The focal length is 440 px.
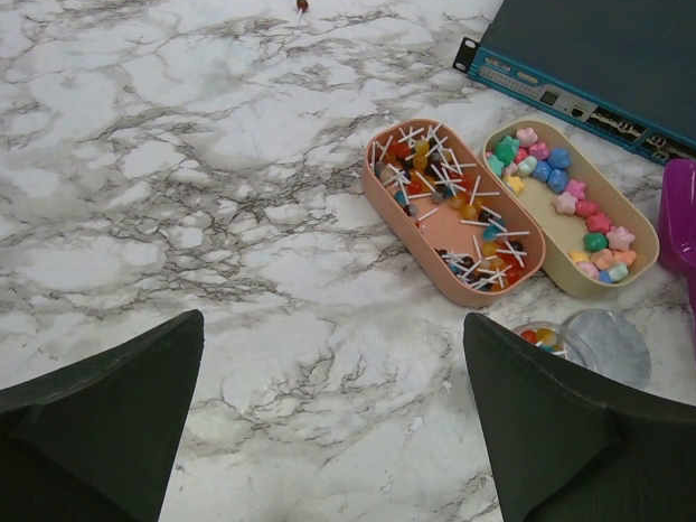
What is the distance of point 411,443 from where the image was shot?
34.8cm

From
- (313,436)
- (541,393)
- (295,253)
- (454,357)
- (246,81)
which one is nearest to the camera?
(541,393)

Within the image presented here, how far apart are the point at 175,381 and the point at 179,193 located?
0.331 metres

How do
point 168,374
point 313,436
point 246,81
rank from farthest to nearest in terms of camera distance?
point 246,81
point 313,436
point 168,374

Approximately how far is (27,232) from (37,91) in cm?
16.7

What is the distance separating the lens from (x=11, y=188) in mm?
404

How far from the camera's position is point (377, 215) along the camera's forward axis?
0.433 metres

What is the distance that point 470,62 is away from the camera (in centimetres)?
51.3

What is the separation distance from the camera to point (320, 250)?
1.349 ft

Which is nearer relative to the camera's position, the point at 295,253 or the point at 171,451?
the point at 171,451

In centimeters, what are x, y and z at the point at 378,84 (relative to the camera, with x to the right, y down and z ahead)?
(3.6, -20.3, 50.8)

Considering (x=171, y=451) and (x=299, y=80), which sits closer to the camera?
(x=171, y=451)

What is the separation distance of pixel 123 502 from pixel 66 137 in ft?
1.451

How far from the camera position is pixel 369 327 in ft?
1.263

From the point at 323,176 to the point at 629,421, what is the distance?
0.405 metres

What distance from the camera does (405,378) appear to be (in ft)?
1.212

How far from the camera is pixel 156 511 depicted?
11.3 cm

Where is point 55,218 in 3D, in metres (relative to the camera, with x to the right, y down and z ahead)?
(-0.264, -0.038, 0.396)

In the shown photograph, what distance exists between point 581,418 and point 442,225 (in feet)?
1.195

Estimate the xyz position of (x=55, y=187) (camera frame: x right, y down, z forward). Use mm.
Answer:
(-273, -68, 409)

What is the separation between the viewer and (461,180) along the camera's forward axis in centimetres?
43.3

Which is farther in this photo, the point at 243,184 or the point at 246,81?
the point at 246,81

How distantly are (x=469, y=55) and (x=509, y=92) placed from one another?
6.5cm
